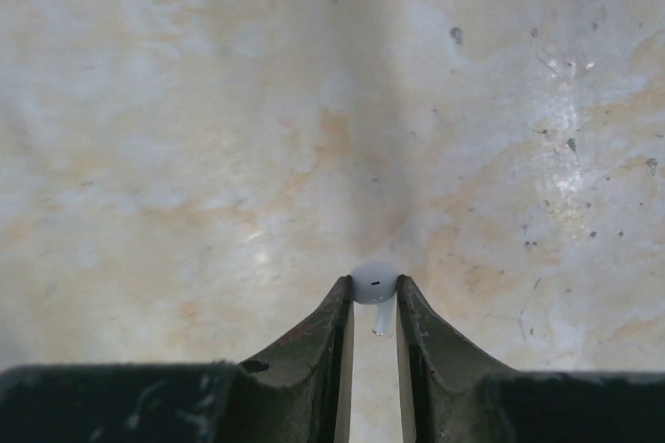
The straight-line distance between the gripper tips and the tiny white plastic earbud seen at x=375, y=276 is 8 millimeters.
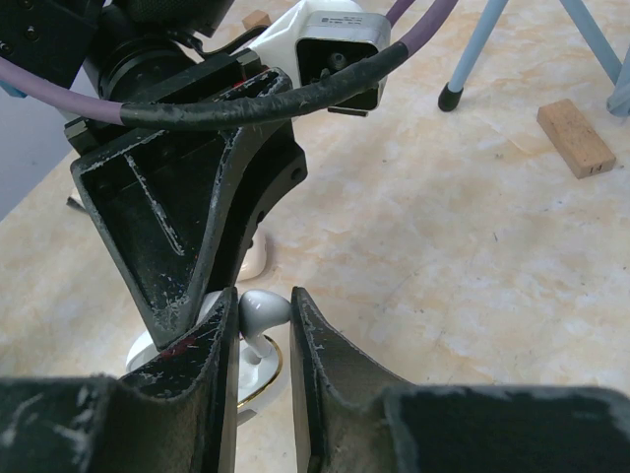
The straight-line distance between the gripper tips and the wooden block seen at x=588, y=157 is 315 millimeters.
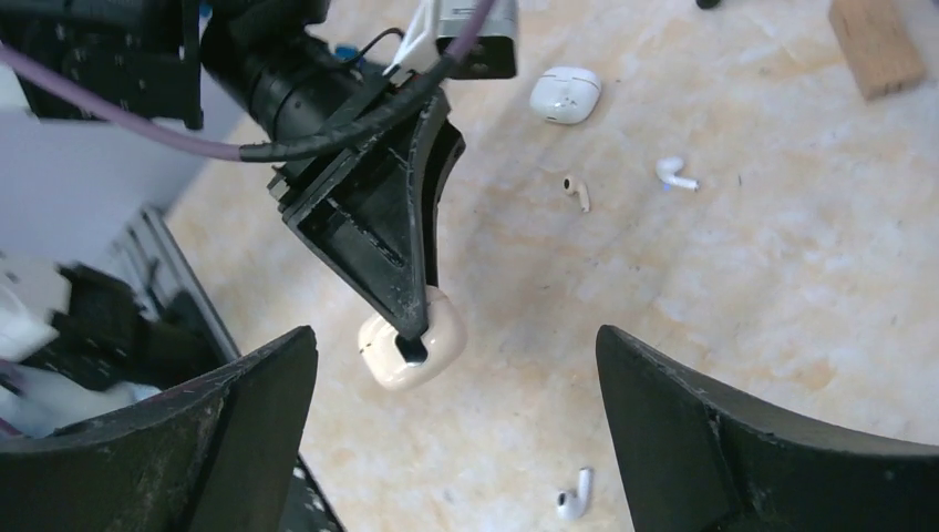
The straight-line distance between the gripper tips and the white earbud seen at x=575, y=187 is 233 millimeters.
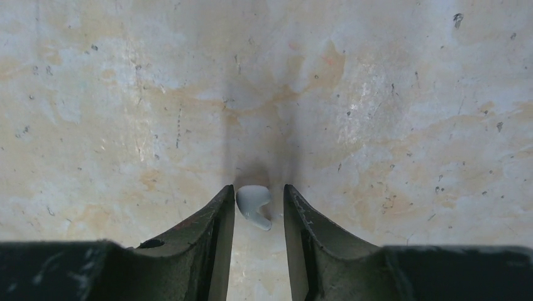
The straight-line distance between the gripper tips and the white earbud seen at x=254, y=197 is 5 millimeters.
